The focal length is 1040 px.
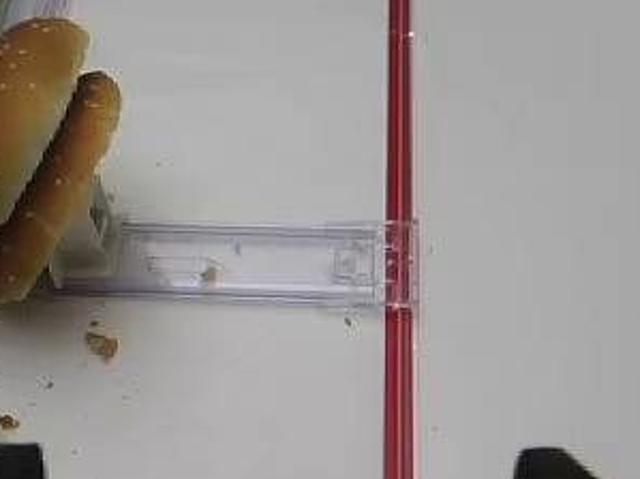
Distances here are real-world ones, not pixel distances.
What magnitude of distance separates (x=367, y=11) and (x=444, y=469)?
0.731 ft

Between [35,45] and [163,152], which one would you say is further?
[163,152]

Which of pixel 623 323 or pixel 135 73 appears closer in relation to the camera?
pixel 623 323

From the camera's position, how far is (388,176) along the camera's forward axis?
42.2 cm

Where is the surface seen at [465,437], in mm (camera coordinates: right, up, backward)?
(49, -67, -356)

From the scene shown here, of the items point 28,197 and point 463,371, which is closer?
point 28,197

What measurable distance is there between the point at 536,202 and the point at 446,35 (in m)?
0.098

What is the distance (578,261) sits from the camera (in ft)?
1.305

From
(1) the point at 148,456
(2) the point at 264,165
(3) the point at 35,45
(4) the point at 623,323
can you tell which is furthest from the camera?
(2) the point at 264,165

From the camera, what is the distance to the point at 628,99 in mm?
446

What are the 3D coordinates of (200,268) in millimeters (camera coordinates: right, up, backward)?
(-46, -11, -396)

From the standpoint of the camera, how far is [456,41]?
1.529ft

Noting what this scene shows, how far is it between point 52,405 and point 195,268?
7.4cm

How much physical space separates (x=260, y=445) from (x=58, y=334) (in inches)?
3.41

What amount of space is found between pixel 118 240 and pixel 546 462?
0.307m

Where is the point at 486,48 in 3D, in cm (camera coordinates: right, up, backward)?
(7.3, 8.5, -46.4)

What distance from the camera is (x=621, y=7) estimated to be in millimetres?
478

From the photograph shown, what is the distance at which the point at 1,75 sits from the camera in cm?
31.5

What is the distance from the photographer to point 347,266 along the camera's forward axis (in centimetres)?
39.6

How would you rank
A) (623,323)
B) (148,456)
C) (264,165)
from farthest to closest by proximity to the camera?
(264,165)
(623,323)
(148,456)

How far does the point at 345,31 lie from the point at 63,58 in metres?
0.176

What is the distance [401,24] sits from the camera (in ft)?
1.551

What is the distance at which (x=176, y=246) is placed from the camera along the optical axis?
40.2 centimetres
